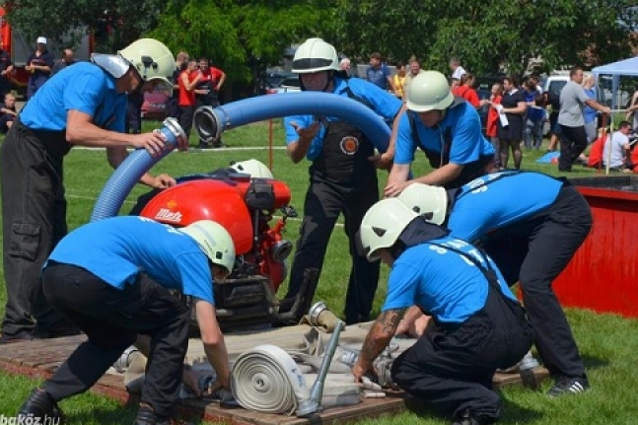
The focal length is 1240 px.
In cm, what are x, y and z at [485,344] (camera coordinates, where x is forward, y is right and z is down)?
(653, 87, 69)

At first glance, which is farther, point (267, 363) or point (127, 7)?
point (127, 7)

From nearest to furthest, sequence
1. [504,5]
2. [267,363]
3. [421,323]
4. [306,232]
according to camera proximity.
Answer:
[267,363] → [421,323] → [306,232] → [504,5]

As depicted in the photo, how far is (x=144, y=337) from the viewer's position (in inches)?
264

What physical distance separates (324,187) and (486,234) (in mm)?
1855

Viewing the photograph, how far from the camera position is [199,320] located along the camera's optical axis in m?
6.08

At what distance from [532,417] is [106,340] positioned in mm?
2395

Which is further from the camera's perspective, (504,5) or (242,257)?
(504,5)

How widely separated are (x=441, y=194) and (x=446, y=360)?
1.10 metres

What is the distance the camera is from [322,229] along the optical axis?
9.06m

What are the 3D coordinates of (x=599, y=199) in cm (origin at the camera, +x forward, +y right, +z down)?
(1004, 226, -10)

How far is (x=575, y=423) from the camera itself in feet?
22.4

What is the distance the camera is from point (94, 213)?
7.98m

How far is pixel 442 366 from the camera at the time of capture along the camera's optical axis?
6621 mm

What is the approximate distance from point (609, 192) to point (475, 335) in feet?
12.5

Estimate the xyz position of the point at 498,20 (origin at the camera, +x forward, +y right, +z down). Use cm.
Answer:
(3811, 550, -590)

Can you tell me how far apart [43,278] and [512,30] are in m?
33.2

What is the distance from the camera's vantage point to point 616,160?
78.2 ft

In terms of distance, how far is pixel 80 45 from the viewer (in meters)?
36.8

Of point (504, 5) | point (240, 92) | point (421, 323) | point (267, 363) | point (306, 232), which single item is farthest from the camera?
point (240, 92)

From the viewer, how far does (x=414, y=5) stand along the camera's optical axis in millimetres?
40478

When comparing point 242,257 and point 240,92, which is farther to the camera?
point 240,92

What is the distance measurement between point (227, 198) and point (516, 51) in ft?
102
